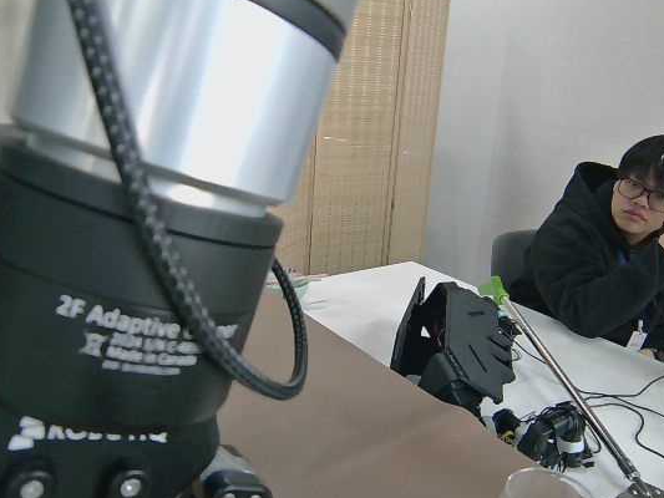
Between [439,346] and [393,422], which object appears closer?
[393,422]

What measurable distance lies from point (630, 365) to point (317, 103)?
4.451 ft

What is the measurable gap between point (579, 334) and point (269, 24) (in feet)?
4.77

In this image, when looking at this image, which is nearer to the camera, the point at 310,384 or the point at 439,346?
the point at 310,384

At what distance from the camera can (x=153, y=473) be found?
0.540ft

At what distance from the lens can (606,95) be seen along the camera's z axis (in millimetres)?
2556

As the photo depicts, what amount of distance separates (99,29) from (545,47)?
2953 mm

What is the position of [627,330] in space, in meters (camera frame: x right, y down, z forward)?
(0.760, 0.211, 1.505)

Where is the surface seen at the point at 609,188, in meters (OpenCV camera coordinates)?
(0.736, -0.160, 1.558)

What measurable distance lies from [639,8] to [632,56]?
187 millimetres

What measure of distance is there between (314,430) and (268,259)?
68.7 centimetres

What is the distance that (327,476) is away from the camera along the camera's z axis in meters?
0.71

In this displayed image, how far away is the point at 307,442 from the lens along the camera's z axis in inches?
30.40

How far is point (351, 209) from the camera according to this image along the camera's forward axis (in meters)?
2.45

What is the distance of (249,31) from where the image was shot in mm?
126

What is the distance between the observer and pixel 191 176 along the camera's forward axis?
0.429ft

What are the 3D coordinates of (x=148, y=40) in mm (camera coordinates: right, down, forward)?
(-39, -44, 121)

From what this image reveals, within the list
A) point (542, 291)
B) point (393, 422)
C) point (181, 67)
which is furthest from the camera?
point (542, 291)

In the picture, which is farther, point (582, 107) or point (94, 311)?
point (582, 107)

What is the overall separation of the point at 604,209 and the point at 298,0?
1.57 m

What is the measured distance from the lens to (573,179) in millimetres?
1619

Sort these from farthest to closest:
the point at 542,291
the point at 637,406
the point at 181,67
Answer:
1. the point at 542,291
2. the point at 637,406
3. the point at 181,67

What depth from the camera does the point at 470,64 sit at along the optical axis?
10.045ft
